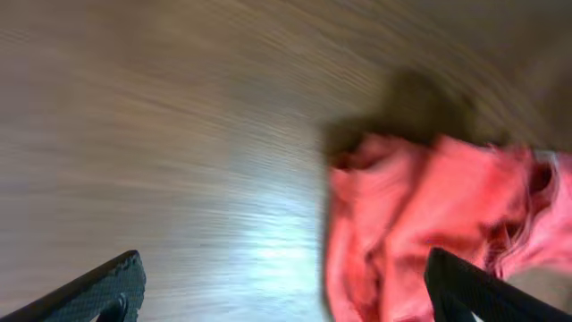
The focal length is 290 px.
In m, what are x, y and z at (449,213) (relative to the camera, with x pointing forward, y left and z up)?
(0.243, -0.137, -0.044)

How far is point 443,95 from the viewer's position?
0.719 ft

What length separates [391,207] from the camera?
215mm

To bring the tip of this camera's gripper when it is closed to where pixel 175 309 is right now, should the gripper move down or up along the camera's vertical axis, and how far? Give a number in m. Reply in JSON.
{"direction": "down", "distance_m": 0.054}

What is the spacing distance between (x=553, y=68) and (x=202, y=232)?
36.1 cm

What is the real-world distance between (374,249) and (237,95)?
6.26 inches

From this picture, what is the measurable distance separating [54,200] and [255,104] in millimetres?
99

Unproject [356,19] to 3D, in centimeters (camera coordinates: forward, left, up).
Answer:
(16.2, -3.9, 8.0)

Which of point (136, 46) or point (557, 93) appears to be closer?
point (136, 46)

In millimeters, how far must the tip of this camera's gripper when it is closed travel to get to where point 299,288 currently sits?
136

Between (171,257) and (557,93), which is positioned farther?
(557,93)

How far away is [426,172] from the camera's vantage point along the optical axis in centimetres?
21.3

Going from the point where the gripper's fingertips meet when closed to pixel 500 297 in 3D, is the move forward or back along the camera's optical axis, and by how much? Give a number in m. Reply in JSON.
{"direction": "back", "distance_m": 0.032}

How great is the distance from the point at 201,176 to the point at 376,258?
0.15 meters

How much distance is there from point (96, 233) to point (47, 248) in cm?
1.9

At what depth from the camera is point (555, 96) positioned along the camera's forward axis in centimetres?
30.7

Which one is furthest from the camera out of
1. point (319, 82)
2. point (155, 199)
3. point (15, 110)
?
point (319, 82)

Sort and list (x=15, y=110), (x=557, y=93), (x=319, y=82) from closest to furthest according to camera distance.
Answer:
(x=15, y=110)
(x=319, y=82)
(x=557, y=93)

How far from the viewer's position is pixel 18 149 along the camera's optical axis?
11.1cm

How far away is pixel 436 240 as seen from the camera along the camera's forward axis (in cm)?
24.9

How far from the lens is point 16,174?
0.374 ft

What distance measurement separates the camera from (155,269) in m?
0.16

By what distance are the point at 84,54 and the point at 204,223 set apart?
0.316ft

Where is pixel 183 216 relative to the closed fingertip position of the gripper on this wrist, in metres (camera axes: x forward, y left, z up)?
(0.059, 0.054, 0.004)

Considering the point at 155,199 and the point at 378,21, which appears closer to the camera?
the point at 155,199

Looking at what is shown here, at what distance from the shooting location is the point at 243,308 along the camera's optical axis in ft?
0.65

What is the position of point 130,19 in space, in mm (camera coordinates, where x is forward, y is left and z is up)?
(114, 62, 56)
